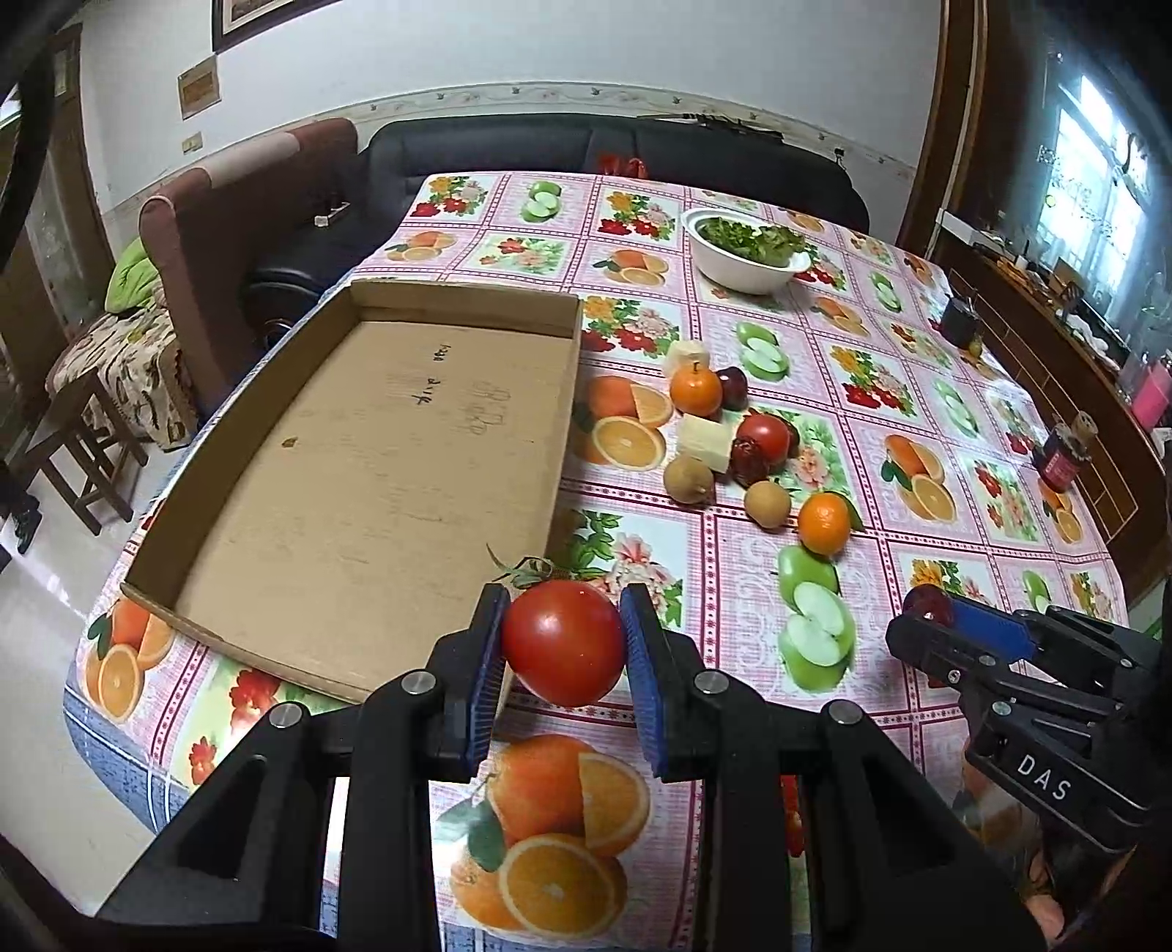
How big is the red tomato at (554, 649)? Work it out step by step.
Physical size ≈ 2.8 cm
Edge pixels: (519, 677), (613, 606)
Apparent size = √((613 − 519)² + (677 − 606)²) = 118 px
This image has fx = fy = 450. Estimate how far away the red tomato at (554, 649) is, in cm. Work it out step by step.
Depth = focal length × physical size / apparent size = 450 × 2.8 / 118 = 10.7 cm
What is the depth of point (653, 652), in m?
0.091
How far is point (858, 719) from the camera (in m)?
0.062
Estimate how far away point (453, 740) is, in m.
0.067
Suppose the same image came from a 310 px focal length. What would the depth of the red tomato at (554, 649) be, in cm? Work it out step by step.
Depth = focal length × physical size / apparent size = 310 × 2.8 / 118 = 7.4 cm
